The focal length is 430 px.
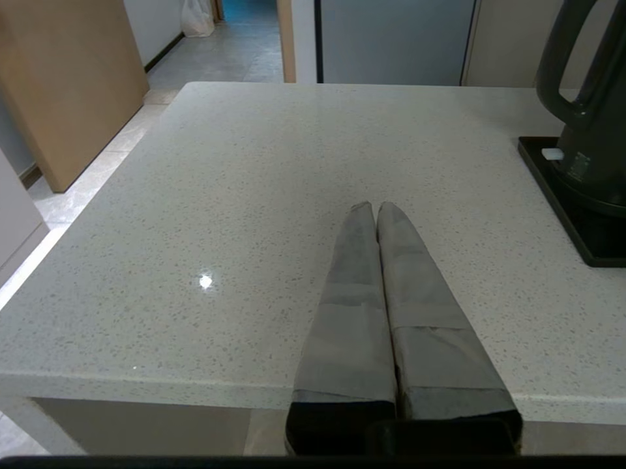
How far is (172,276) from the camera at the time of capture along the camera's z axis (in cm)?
42.5

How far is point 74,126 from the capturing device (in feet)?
7.332

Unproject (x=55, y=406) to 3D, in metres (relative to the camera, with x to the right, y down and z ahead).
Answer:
(-0.233, 0.156, 0.392)

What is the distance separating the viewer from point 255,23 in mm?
4491

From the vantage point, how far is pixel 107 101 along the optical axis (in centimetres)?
255.4

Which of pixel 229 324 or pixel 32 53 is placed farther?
pixel 32 53

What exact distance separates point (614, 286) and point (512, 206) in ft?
0.454

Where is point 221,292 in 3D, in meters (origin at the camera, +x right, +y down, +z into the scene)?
(-0.086, 0.055, 0.405)

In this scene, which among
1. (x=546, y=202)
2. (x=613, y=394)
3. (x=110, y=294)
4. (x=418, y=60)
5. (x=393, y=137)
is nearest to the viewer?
(x=613, y=394)

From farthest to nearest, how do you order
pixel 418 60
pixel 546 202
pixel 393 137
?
pixel 418 60
pixel 393 137
pixel 546 202

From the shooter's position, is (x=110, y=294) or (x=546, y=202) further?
(x=546, y=202)

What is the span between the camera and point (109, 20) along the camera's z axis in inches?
100.86

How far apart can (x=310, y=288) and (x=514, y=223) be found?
244 millimetres

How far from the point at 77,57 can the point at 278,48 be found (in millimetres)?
2049

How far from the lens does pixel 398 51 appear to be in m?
1.829

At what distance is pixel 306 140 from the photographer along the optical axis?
0.624 meters

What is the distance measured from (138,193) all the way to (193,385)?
0.935 feet

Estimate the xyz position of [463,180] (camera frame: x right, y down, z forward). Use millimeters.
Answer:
(192, -68, 527)

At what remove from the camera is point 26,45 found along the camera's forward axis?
1.888 meters

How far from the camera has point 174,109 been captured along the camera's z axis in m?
0.714

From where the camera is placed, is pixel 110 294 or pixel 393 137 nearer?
pixel 110 294

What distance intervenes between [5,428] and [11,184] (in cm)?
92.7

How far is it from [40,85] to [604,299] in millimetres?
2311
